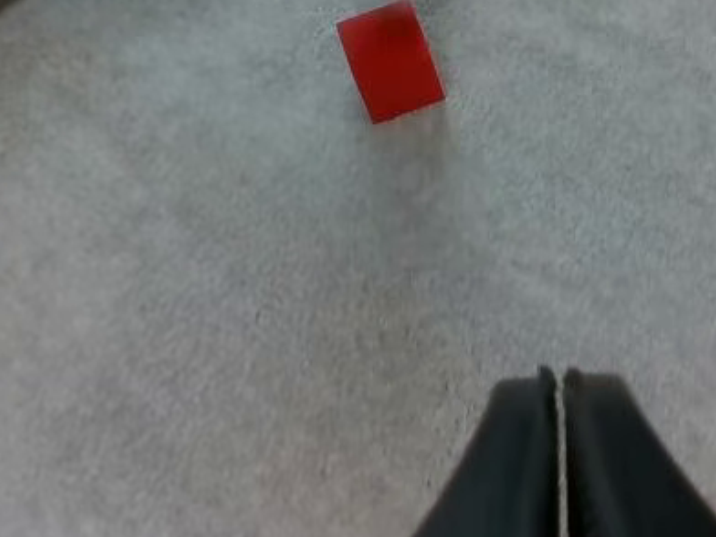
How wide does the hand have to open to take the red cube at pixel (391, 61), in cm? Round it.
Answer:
4 cm
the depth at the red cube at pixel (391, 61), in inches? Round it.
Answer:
21 in
